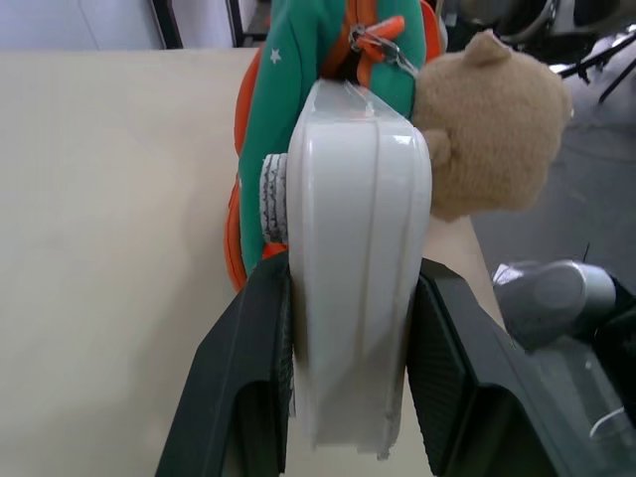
Depth reading at pixel 349,178?
(a) 7.8 in
(b) 4.6 in
(c) 2.7 in
(d) 1.6 in
-> c
What's the depth to pixel 375,233?
(a) 5.7 in
(b) 2.7 in
(c) 11.9 in
-> b
Depth-wise, which is further back, pixel 437,452 or pixel 423,114?
(a) pixel 437,452
(b) pixel 423,114
-> b
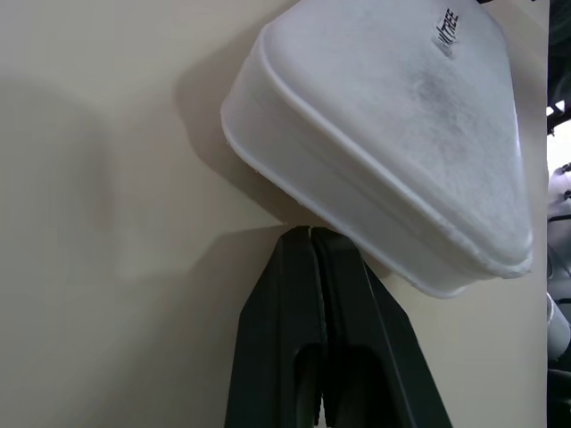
Depth reading at pixel 247,197?
(a) 3.9 in
(b) 2.7 in
-> a
What's the depth to pixel 372,97?
(a) 1.6 in
(b) 0.8 in
(c) 6.5 in
(d) 3.2 in
-> d
Depth-wise, which is further back, pixel 501,99 or pixel 169,284?
(a) pixel 501,99
(b) pixel 169,284
-> a
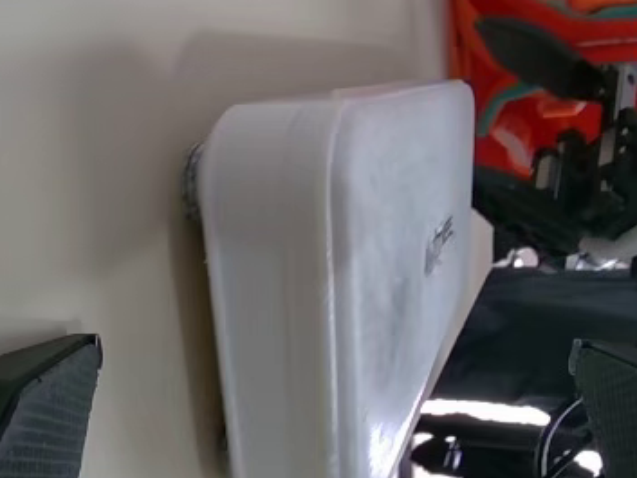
Depth reading at pixel 172,55?
(a) 4.7 in
(b) 3.0 in
-> a
What's the depth to pixel 242,213?
(a) 2.0 in
(b) 9.1 in
(c) 4.3 in
-> c
Depth-wise, which is further back, pixel 607,174 or pixel 165,58?
(a) pixel 165,58
(b) pixel 607,174
-> b
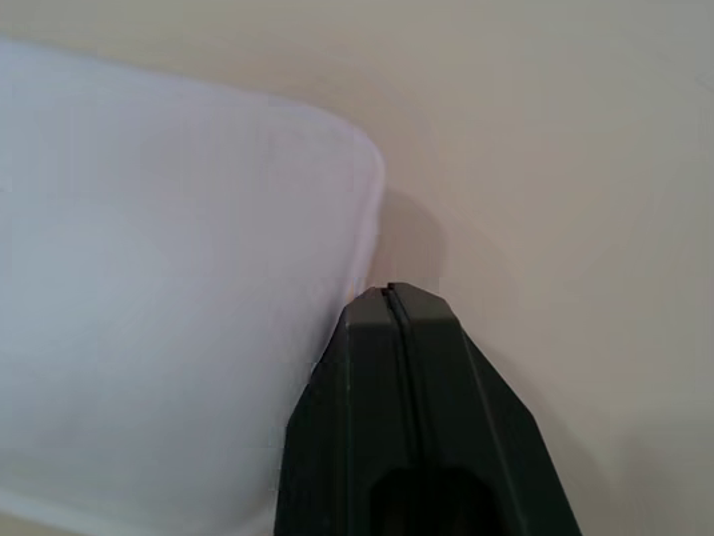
Depth reading at pixel 27,364?
(a) 1.4 in
(b) 6.5 in
(c) 3.1 in
-> c
What's the depth to pixel 136,454?
(a) 3.0 in
(b) 1.4 in
-> a
Depth-wise, which is further back, pixel 307,120 or pixel 16,387?
(a) pixel 16,387
(b) pixel 307,120
-> b
